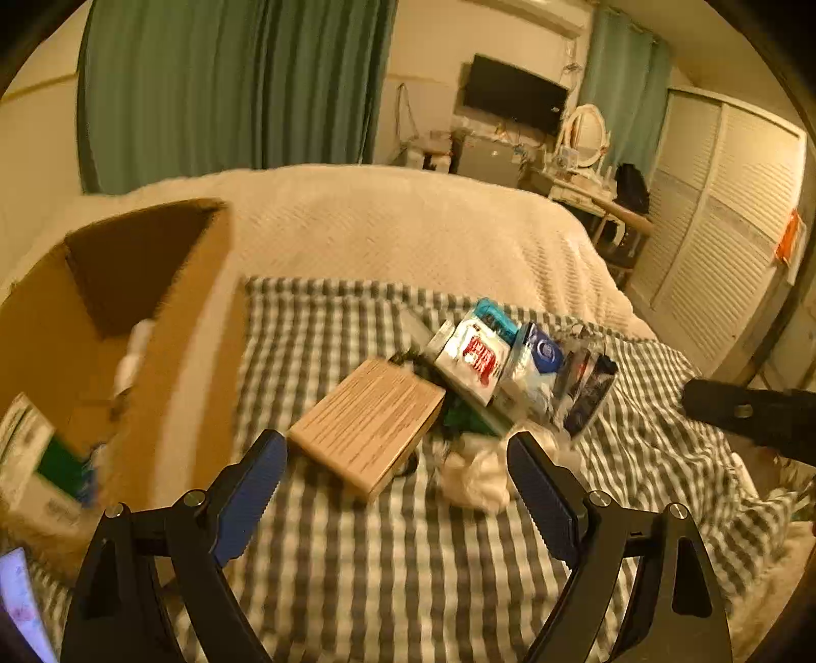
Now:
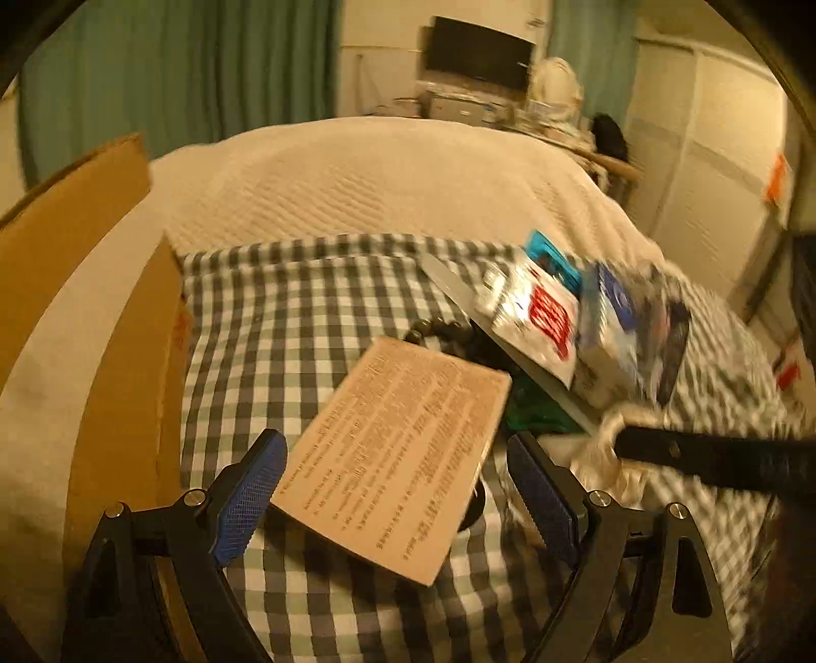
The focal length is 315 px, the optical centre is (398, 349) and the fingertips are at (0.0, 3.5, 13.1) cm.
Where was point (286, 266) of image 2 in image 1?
[317, 299]
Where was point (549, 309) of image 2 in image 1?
[480, 352]
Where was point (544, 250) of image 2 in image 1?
[489, 311]
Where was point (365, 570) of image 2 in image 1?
[337, 486]
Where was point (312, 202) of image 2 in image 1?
[340, 246]
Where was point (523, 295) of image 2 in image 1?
[462, 341]
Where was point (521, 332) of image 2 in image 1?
[454, 365]
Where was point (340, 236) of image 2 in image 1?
[358, 281]
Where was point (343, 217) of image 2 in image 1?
[362, 260]
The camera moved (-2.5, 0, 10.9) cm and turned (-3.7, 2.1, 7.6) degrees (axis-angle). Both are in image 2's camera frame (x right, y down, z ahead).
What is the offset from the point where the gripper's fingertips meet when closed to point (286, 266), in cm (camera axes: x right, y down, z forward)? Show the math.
Match in image 1: (317, 299)
Lens distortion: too large to triangulate
Depth ≈ 24.7 cm
Right of the camera ≈ -9.4 cm
Down from the camera ≈ -6.9 cm
From the fingertips = (right, down, depth) - fingertips = (-9.4, -6.9, 24.7) - (0.0, 3.5, 13.1) = (-9.4, -10.4, 11.6) cm
Would the fingertips close on that exact spot? no
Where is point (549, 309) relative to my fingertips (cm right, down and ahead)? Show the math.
Match in image 1: (480, 352)
Lens distortion: too large to triangulate
Depth ≈ 17.4 cm
Right of the camera ≈ 9.1 cm
Down from the camera ≈ -2.4 cm
From the fingertips = (right, down, depth) - fingertips = (9.1, -2.4, 17.4) - (0.0, 3.5, 13.1) = (9.1, -5.9, 4.3) cm
Would the fingertips close on that exact spot? no
